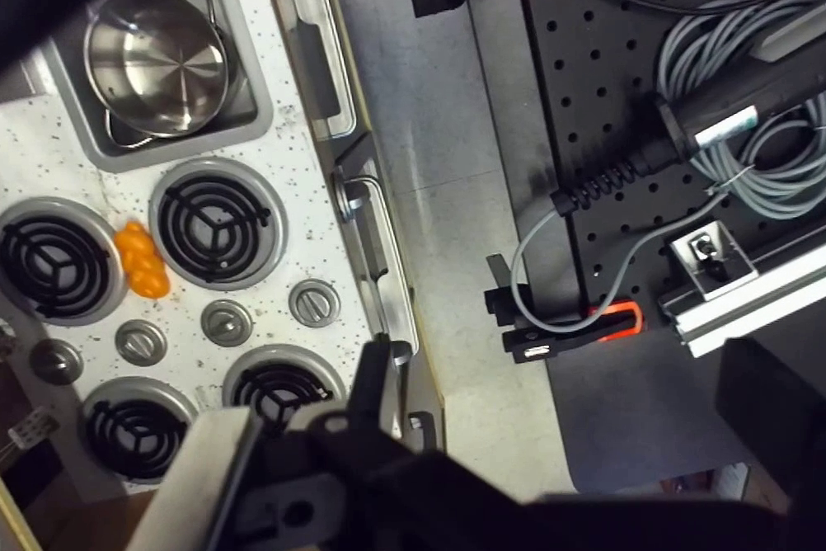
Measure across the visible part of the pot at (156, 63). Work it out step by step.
True size ≈ 12.7 cm
Edge pixels: (85, 65), (227, 65)
Size in pixels = 227 - 85 = 142 px
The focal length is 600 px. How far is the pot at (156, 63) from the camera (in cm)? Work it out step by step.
Distance = focal length · true size / size in pixels = 600 · 12.7 / 142 = 53.7 cm
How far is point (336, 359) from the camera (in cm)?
64.0
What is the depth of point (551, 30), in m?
0.416
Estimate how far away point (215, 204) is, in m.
0.578
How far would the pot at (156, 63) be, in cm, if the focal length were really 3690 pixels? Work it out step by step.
Distance = focal length · true size / size in pixels = 3690 · 12.7 / 142 = 330.0 cm
